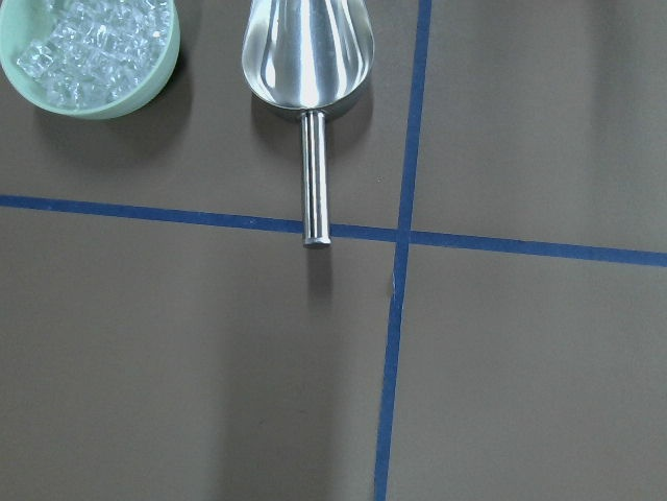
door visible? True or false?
false

